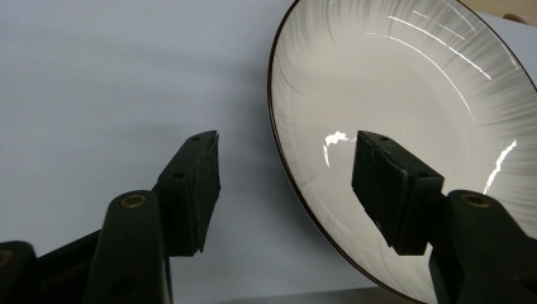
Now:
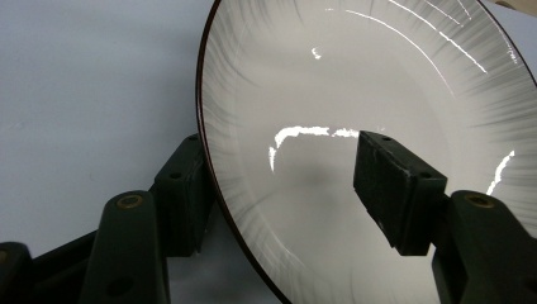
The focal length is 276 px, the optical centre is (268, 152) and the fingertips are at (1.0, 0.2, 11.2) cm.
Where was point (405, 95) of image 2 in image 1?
[421, 101]
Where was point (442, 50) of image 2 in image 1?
[452, 61]
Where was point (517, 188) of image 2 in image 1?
[518, 176]
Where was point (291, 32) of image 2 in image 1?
[327, 52]
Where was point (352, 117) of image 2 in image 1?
[378, 121]
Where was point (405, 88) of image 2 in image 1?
[421, 95]
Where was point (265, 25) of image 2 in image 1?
[307, 48]
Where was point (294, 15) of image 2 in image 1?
[329, 39]
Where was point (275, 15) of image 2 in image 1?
[314, 40]
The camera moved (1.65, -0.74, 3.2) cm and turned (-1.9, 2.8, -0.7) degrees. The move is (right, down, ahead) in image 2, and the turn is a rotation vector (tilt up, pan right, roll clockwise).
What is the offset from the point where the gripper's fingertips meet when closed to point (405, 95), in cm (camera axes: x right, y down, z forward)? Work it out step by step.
Same point in image 1: (421, 101)
Lens distortion: small
Without the rotation = (421, 101) rotated by (1.9, -2.8, 0.7) degrees = (405, 95)
Shift in x = 405 − 405 = 0 px, too small to triangulate
Depth by eye ≈ 15.1 cm
Right of the camera = (x − centre x) × depth / focal length = (405 − 268) × 15.1 / 276 = 7.5 cm
Down from the camera = (y − centre y) × depth / focal length = (95 − 152) × 15.1 / 276 = -3.1 cm
Offset = (right, down, depth) − fingertips = (7.5, -3.1, 15.1) − (1.0, 0.2, 11.2) = (6.5, -3.3, 3.9) cm
If I closed now, would that point be between the fingertips? no
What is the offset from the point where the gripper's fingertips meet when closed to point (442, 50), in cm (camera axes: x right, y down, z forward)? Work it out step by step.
Same point in image 1: (452, 61)
Lens distortion: small
Without the rotation = (452, 61) rotated by (1.9, -2.8, 0.7) degrees = (436, 56)
Shift in x = 436 − 442 = -6 px, too small to triangulate
Depth by eye ≈ 15.7 cm
Right of the camera = (x − centre x) × depth / focal length = (442 − 268) × 15.7 / 276 = 9.9 cm
Down from the camera = (y − centre y) × depth / focal length = (50 − 152) × 15.7 / 276 = -5.8 cm
Offset = (right, down, depth) − fingertips = (9.9, -5.8, 15.7) − (1.0, 0.2, 11.2) = (8.9, -6.0, 4.5) cm
If I closed now, would that point be between the fingertips? no
